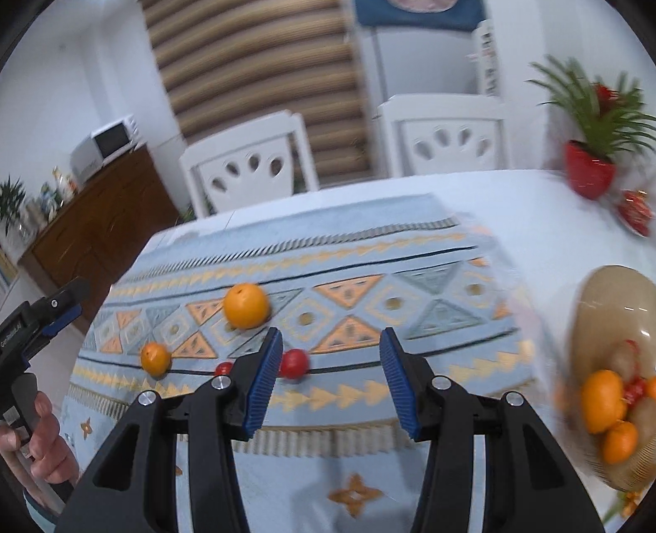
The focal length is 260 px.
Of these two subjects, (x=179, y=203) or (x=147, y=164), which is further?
(x=179, y=203)

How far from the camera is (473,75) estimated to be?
731mm

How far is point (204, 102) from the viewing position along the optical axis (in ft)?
4.46

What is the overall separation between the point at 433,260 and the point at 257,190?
0.53 m

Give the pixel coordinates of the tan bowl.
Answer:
(604,295)

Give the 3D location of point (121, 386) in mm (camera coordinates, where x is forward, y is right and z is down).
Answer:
(256, -303, 174)

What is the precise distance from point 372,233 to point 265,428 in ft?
0.97

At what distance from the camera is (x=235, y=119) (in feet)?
4.84

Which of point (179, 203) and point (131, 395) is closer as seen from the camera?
point (131, 395)

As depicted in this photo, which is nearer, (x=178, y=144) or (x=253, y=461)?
(x=253, y=461)

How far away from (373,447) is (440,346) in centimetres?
11.8

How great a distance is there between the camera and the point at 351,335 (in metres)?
0.27

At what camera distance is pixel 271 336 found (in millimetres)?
110

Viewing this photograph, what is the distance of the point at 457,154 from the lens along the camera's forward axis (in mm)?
556

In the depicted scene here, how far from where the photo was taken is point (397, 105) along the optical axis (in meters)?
0.50

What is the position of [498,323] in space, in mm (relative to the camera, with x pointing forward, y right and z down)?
(228, 183, 60)

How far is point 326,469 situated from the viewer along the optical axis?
0.560 feet

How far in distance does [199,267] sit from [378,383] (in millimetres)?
341
